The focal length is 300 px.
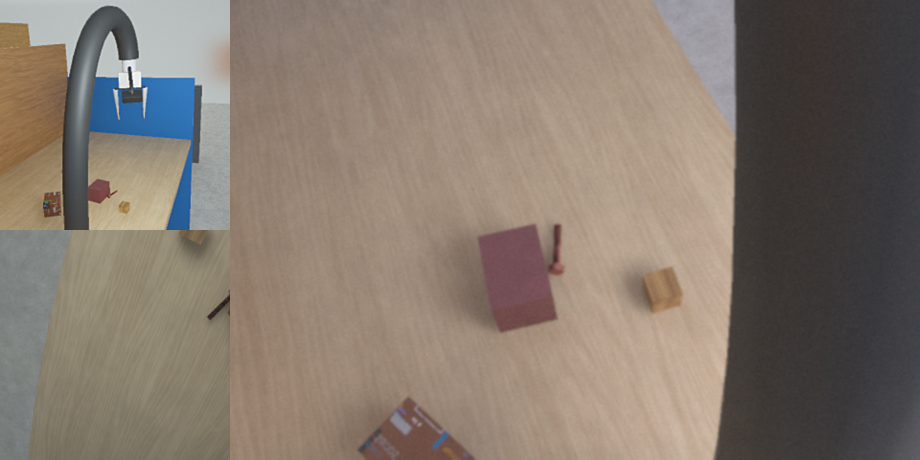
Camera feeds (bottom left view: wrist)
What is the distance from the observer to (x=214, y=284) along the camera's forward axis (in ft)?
1.29

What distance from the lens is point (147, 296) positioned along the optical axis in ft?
1.36

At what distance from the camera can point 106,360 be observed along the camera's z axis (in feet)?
1.53

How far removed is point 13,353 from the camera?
50.71 inches

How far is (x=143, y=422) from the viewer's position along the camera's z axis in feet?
1.66

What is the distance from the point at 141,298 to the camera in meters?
0.42

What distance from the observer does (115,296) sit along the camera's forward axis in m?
0.42

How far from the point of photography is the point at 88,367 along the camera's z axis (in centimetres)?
47.7

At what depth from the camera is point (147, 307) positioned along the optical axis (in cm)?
42.1
